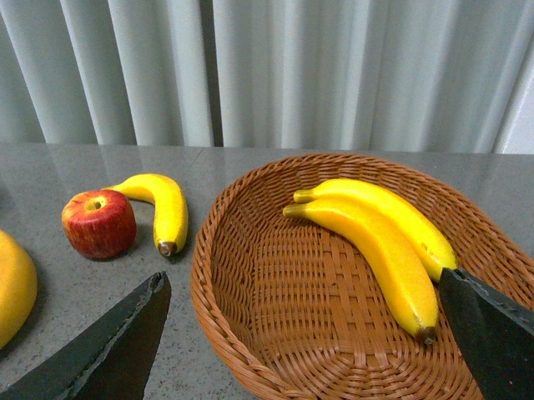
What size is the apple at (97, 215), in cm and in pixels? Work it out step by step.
True size ~ 7.6 cm
Opposite edges: (90, 191), (109, 256)
Size in the image = sqrt((109 - 90)**2 + (256 - 191)**2) = 68 px
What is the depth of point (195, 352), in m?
0.26
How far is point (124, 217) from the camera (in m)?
0.35
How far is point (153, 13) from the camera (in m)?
0.57
